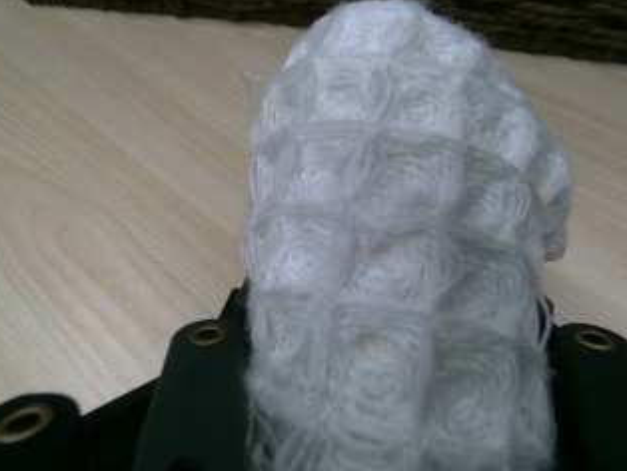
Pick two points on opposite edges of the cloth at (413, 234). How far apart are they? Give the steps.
Actual size ≈ 5.9 cm
Edges: (244, 234), (566, 234)
Apparent size = 566 - 244 = 322 px
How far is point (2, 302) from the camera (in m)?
0.138
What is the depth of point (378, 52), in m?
0.070
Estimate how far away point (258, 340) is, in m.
0.067
